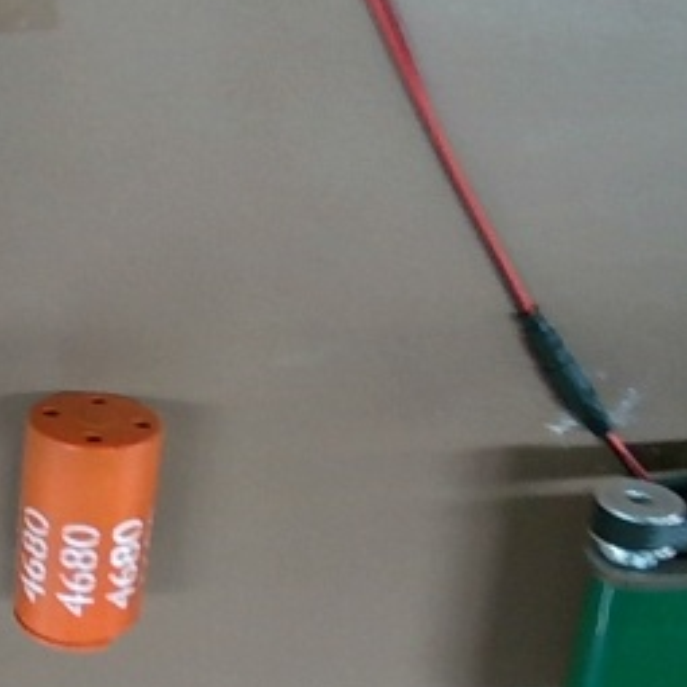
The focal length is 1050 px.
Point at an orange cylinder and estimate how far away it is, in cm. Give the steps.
Position in the image: (90, 467)
Opposite edges: (72, 647), (97, 395)
Size in pixels = √((97 - 72)² + (647 - 395)²) = 253 px
Physical size ≈ 8.7 cm
Distance from the camera = focal length · physical size / size in pixels = 1050 · 8.7 / 253 = 36.1 cm
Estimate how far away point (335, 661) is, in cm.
43.0
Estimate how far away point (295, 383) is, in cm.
37.4
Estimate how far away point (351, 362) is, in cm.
37.2
